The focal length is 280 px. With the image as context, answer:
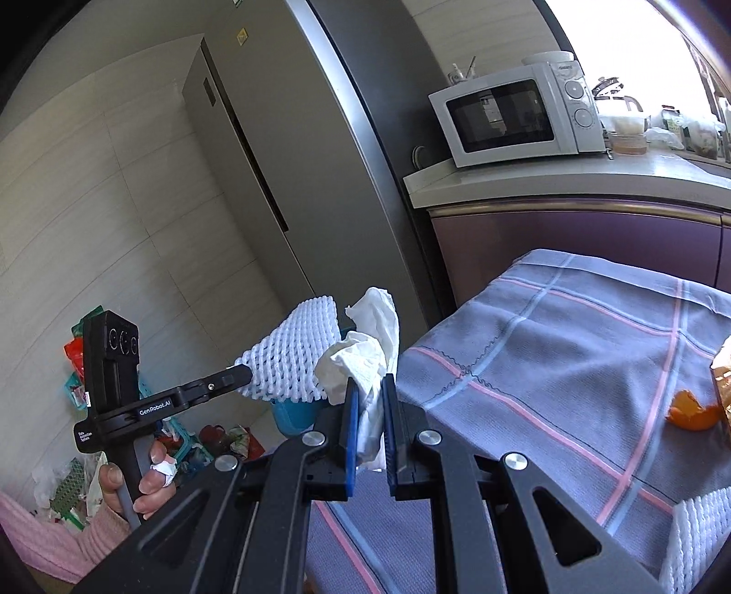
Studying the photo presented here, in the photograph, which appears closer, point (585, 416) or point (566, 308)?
point (585, 416)

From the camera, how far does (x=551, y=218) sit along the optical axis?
0.453 meters

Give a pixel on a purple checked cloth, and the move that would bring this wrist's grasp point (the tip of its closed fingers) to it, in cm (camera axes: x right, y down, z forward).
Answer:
(571, 366), offset (16.8, 0.5, 5.6)

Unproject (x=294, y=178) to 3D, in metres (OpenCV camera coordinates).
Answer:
(-0.222, -0.421, 0.763)

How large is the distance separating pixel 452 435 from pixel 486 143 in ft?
2.485

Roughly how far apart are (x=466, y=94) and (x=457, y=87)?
3.2cm

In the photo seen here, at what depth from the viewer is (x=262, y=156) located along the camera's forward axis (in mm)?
792

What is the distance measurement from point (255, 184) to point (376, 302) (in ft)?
3.312

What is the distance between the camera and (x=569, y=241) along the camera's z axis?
1.476 feet

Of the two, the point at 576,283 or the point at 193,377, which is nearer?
the point at 576,283

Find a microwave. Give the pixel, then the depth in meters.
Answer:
(512,114), 0.507 meters

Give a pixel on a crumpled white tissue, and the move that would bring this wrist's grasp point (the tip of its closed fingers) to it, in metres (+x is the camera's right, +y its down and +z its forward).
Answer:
(366, 352), offset (-0.002, -0.020, 0.002)

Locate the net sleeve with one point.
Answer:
(293, 361)

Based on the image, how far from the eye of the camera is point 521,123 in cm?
50.6

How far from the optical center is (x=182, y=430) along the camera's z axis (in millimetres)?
1065

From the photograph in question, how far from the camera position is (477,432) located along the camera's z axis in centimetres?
18.2

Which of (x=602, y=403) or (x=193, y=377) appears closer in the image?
(x=602, y=403)

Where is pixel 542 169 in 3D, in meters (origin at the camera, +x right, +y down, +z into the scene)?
(0.372, -0.312, 0.452)

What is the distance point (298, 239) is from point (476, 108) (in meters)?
0.736

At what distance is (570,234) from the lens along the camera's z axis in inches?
17.31

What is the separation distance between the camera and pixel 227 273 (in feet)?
4.206

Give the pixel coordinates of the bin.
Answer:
(295, 416)

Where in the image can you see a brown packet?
[722, 384]
